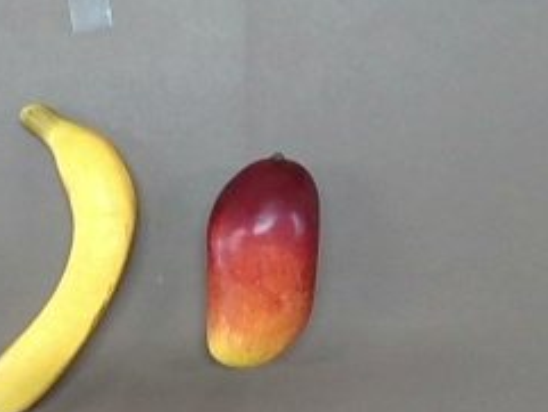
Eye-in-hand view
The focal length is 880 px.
gripper opening for the fruit near x=264, y=228	6 centimeters.
the fruit near x=264, y=228 span	11 centimeters.
